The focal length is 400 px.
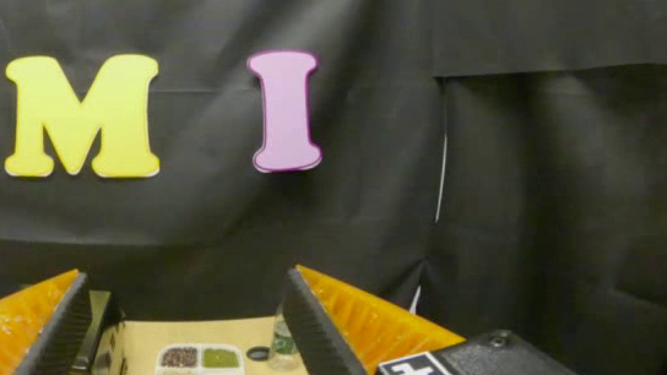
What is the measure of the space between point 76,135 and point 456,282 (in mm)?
1041

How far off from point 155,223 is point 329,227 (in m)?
0.424

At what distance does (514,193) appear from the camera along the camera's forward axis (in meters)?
0.851

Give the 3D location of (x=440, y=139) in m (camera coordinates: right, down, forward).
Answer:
(0.304, -0.134, 1.055)

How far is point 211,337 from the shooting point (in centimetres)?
76.4

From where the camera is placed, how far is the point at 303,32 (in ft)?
2.871

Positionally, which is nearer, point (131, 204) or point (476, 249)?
point (131, 204)

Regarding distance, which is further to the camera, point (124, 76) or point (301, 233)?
point (301, 233)

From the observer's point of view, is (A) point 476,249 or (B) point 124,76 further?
(A) point 476,249

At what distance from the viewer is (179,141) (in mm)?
812

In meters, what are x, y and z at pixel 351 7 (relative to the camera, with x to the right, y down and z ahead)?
(0.073, -0.494, 0.894)

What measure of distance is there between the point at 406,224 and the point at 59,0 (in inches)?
42.90

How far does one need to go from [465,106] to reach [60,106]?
3.201 feet

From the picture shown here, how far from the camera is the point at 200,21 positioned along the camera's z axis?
2.554 feet

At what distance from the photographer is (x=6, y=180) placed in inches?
25.13

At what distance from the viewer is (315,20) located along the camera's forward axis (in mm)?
878

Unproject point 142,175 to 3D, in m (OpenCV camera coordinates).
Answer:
(-0.416, -0.021, 0.791)

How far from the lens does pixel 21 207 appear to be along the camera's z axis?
2.185 ft

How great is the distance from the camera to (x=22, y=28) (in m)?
0.587

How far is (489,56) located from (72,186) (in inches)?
40.18

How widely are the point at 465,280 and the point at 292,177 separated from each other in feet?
1.853
